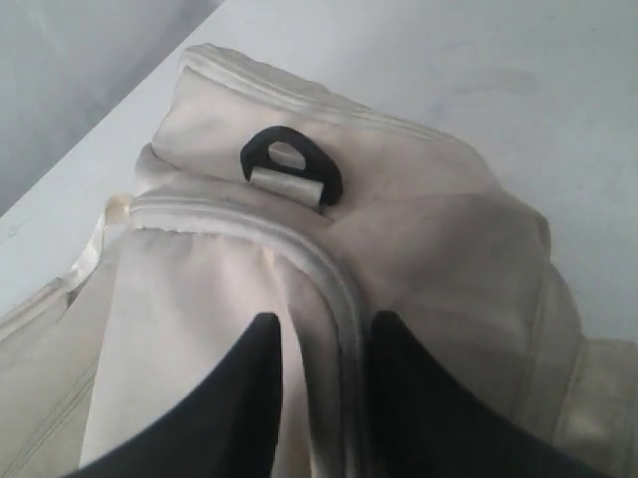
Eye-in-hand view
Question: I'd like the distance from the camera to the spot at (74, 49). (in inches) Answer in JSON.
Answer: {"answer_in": 22.3}

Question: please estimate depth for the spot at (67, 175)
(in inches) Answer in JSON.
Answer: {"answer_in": 20.6}

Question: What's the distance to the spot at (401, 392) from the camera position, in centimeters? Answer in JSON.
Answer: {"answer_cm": 8.4}

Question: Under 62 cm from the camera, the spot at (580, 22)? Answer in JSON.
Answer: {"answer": true}

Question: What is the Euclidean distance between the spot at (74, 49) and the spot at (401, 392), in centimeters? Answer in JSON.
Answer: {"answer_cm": 60.8}

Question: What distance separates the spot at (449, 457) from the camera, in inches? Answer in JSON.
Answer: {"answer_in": 2.5}

